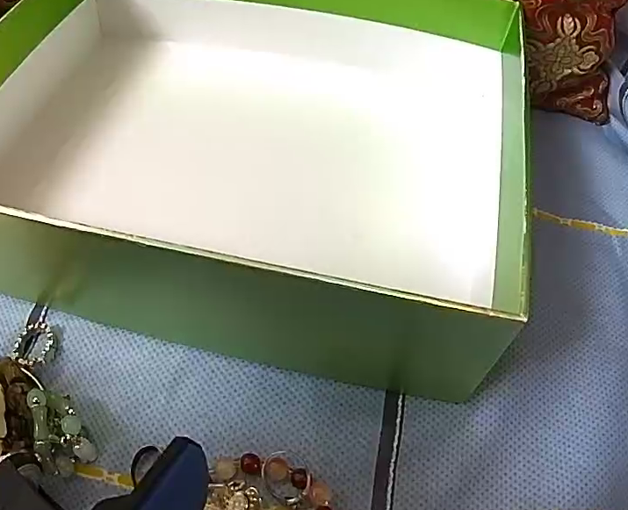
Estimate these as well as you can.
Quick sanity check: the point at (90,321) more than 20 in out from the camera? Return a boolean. False
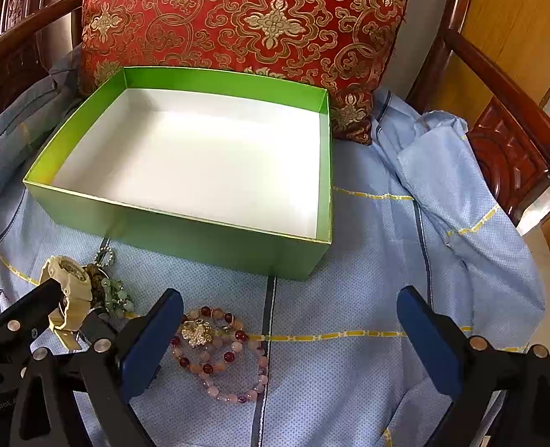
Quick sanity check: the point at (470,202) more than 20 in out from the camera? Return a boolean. False
